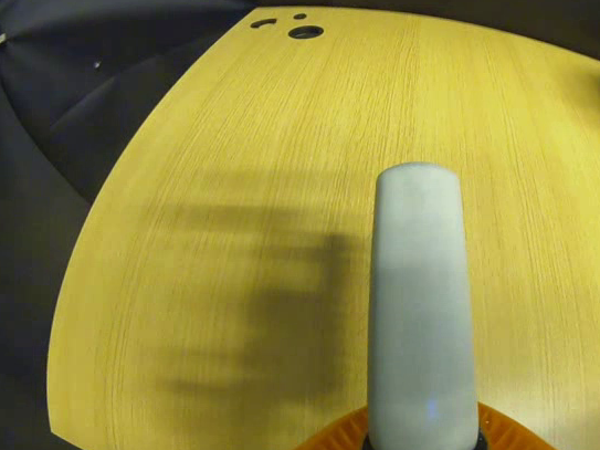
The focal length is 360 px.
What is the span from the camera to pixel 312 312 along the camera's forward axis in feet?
0.890

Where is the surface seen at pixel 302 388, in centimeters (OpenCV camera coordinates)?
(-0.6, 13.6, 24.0)

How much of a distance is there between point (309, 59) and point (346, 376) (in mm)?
453

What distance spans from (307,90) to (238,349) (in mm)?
341

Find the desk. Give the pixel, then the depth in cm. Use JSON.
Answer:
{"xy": [244, 176], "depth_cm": 35.3}

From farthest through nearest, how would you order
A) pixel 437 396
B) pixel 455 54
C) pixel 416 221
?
pixel 455 54
pixel 416 221
pixel 437 396

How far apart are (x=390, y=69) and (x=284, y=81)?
0.144 m

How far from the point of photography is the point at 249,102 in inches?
16.43

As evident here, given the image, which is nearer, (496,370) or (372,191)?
(496,370)

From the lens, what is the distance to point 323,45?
0.481 metres

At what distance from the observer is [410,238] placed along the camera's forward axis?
0.122 metres

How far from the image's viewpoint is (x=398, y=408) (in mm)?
93

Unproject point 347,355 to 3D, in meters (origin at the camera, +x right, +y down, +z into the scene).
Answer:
(0.031, 0.111, 0.249)

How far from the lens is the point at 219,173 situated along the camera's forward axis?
359 millimetres

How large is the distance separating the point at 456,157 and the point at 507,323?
0.201m

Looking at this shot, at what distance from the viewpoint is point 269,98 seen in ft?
1.368

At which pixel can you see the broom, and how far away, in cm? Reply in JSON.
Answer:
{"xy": [417, 307], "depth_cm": 10.8}

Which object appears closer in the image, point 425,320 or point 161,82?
point 425,320

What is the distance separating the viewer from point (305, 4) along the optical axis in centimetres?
56.5
